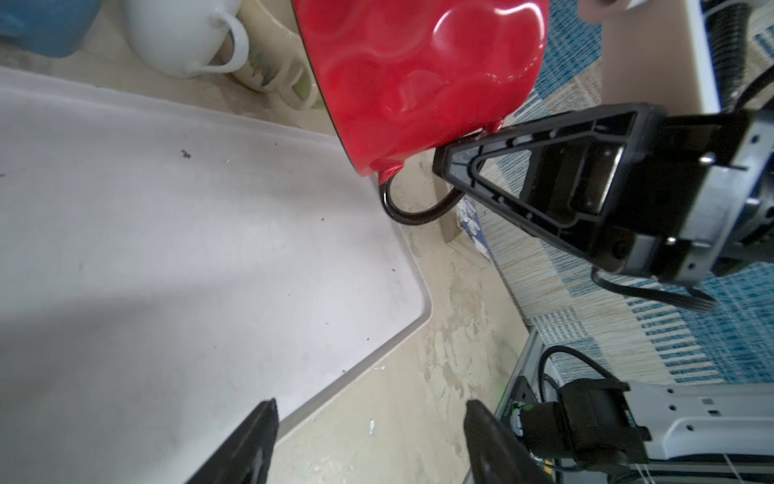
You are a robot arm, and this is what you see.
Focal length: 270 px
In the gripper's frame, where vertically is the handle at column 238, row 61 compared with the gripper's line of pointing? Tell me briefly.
I'd say 10.7 cm up.
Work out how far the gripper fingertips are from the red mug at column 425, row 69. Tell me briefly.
The red mug at column 425, row 69 is 11.1 cm away.
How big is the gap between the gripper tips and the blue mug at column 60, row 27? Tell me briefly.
About 28.1 cm.
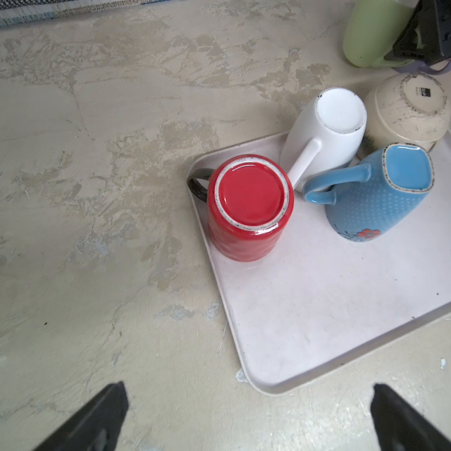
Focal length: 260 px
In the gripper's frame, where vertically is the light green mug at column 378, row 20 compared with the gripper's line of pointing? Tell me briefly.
I'd say 16.0 cm up.
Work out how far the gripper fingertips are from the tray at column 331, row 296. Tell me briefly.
The tray at column 331, row 296 is 22.4 cm away.
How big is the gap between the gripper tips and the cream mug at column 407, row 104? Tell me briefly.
About 30.2 cm.
